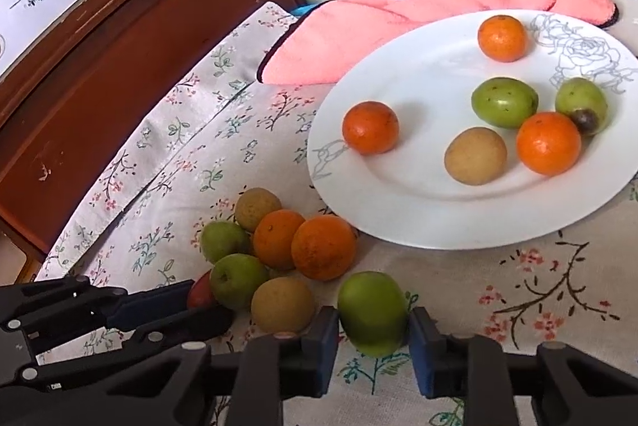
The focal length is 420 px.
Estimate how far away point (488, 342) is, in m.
0.09
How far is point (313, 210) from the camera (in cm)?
23.8
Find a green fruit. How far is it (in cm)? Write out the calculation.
Location: (372, 312)
Edges: (363, 271), (387, 355)
Size in pixels = sqrt((387 - 363)^2 + (355 - 271)^2) = 87 px
Real size: about 3.1 cm
Distance = focal length * real size / size in pixels = 420 * 3.1 / 87 = 15.0 cm
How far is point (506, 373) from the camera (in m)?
0.08
